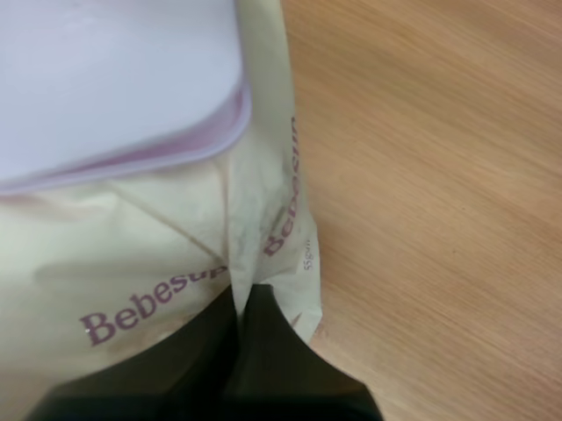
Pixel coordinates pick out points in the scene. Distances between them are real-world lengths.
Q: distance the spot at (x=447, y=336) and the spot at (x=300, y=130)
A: 0.129 m.
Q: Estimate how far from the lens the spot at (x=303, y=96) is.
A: 0.202 m.
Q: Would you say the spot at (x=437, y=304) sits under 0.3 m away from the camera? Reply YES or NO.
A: YES.
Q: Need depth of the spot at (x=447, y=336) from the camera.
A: 0.160 m.
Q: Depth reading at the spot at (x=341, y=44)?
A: 0.228 m.
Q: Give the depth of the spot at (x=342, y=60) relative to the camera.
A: 0.221 m.
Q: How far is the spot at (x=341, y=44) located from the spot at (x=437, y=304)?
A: 0.174 m.
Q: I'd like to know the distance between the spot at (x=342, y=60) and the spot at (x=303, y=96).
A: 0.044 m.
